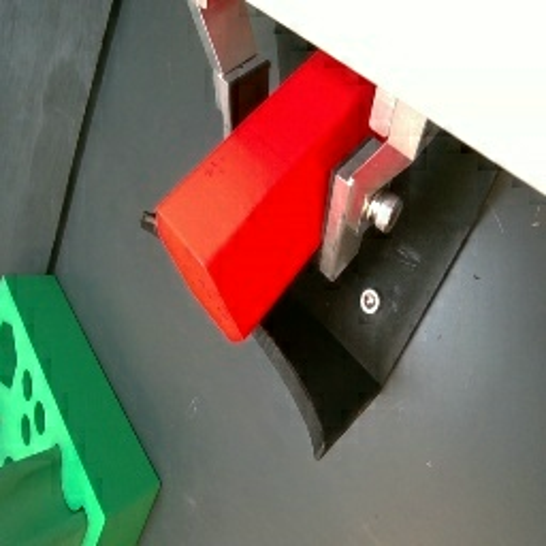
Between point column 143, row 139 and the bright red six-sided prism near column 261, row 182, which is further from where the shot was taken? Point column 143, row 139 is farther.
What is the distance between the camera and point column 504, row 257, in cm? 14.6 cm, roughly.
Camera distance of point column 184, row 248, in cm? The depth is 11.4 cm.
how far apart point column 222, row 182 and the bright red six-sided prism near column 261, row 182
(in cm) Approximately 1.4 cm.
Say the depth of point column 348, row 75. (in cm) Depth: 13.8 cm.
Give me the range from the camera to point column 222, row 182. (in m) About 0.120 m.
